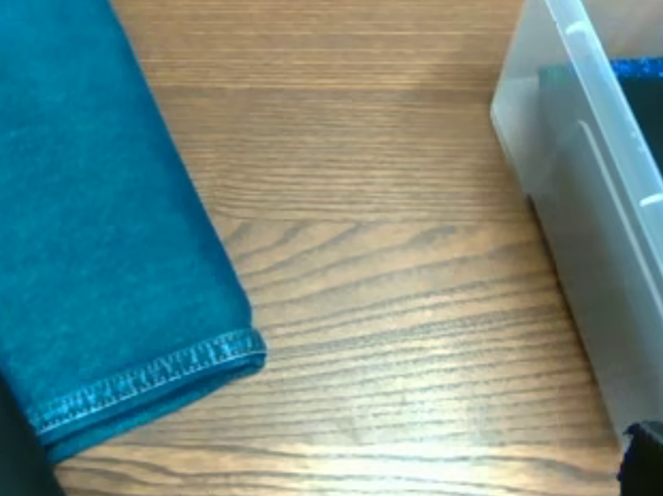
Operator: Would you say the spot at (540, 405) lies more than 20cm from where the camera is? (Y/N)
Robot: Y.
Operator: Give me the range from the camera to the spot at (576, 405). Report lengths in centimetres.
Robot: 36.7cm.
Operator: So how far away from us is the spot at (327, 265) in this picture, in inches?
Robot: 15.1in.
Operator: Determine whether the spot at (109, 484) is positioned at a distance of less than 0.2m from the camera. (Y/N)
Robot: N.
